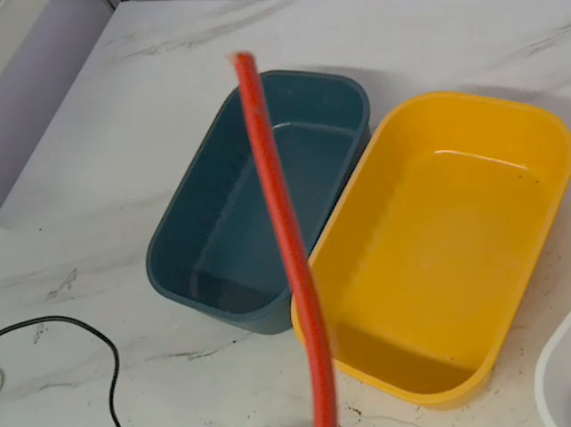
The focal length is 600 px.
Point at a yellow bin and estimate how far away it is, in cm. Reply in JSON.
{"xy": [428, 250], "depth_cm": 52.3}
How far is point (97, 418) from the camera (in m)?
0.582
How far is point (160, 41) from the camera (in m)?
0.811
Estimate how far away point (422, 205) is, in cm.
54.4
